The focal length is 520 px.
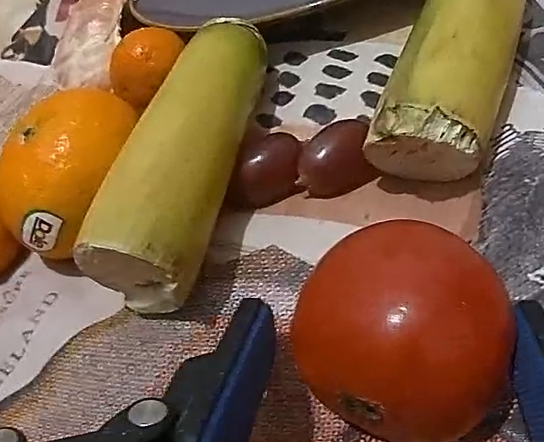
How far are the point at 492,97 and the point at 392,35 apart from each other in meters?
0.067

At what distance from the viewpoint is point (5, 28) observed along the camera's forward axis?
1.118 ft

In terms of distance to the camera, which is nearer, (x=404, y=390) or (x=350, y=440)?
(x=404, y=390)

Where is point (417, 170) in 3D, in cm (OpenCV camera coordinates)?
(4.2, -1.5, 14.8)

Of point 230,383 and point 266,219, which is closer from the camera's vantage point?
point 230,383

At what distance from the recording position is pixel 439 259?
101mm

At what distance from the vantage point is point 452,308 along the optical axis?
9.4 centimetres

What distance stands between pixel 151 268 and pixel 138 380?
35 mm

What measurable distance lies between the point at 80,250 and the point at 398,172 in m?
0.093

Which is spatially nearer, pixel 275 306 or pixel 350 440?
pixel 350 440

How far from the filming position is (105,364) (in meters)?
0.144

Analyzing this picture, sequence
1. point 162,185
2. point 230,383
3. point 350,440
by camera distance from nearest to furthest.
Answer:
1. point 230,383
2. point 350,440
3. point 162,185

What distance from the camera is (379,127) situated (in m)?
0.140

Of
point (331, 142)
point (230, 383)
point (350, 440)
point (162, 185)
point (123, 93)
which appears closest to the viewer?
point (230, 383)

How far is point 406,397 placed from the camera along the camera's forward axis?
0.094 metres

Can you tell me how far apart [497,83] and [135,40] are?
0.143 m

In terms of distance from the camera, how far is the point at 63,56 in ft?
0.795

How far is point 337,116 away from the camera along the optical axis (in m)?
0.178

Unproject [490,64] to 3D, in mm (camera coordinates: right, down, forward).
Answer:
(65, -48, 143)

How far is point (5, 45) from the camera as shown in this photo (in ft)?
1.067

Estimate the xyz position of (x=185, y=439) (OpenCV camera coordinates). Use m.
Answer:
(-0.015, 0.035, 0.078)

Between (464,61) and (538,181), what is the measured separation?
0.043 metres

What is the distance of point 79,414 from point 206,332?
0.149 ft
